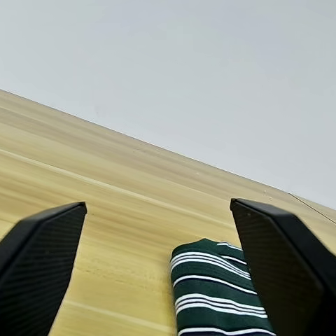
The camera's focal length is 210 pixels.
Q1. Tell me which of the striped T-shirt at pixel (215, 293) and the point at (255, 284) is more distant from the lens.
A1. the striped T-shirt at pixel (215, 293)

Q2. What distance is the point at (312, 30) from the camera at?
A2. 0.480 metres

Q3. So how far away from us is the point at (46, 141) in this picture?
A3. 0.361 metres

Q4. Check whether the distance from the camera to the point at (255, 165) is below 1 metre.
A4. yes

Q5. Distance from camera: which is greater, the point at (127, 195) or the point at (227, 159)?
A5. the point at (227, 159)

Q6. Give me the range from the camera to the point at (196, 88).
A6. 0.532 metres

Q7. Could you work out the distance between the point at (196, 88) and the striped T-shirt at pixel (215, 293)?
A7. 0.472 metres

